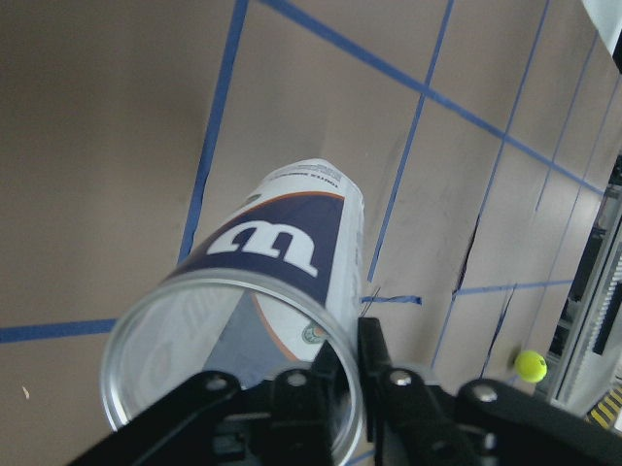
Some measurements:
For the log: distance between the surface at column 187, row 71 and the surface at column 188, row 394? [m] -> 0.241
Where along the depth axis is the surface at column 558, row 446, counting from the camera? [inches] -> 3.4
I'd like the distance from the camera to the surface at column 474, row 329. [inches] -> 31.8
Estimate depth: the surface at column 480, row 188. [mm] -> 646
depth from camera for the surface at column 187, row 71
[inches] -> 11.5
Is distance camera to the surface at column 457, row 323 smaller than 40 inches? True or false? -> true
